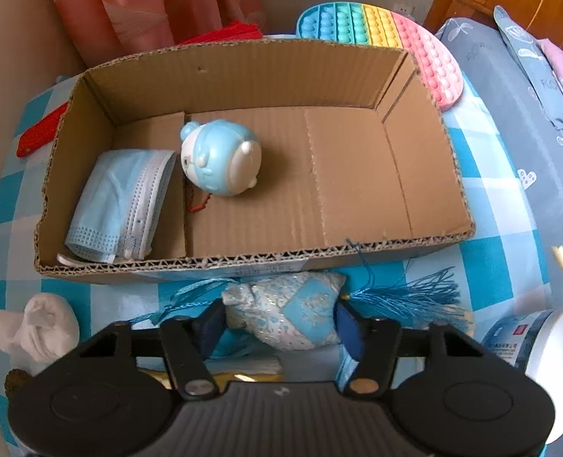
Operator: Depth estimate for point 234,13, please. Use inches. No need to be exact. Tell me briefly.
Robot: Estimated at 18 in.
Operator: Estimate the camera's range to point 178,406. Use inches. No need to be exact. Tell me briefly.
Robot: Maybe 2 in.
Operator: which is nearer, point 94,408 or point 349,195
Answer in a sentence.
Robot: Point 94,408 is the nearer one.
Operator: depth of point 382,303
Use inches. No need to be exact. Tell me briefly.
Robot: 7 in, roughly.
